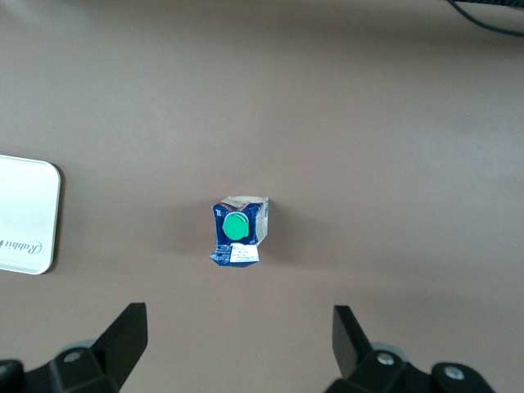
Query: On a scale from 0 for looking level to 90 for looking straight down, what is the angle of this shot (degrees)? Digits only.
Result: 85
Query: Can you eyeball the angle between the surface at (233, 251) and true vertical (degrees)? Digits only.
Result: 66
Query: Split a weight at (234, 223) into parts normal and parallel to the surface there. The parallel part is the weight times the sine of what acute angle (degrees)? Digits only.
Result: 7
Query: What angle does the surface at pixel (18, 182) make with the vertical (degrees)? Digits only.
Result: 89
